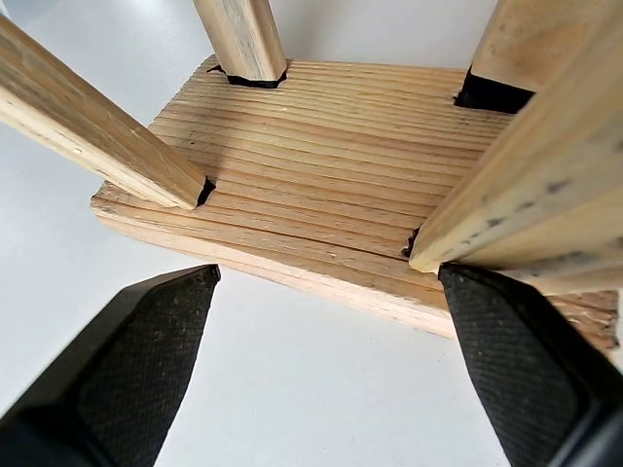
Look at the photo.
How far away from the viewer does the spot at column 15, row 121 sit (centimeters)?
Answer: The camera sees the spot at column 15, row 121 at a depth of 9.7 cm.
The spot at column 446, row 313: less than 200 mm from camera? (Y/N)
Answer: Y
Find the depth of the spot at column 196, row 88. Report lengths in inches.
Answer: Relative to the camera, the spot at column 196, row 88 sits at a depth of 7.7 in.
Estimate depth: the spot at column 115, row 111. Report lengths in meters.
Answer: The spot at column 115, row 111 has a depth from the camera of 0.111 m.
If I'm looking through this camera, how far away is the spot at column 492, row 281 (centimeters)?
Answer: The depth of the spot at column 492, row 281 is 7.1 cm.
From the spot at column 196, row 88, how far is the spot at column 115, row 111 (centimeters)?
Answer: Measured point to point, the spot at column 196, row 88 and the spot at column 115, row 111 are 10.1 cm apart.
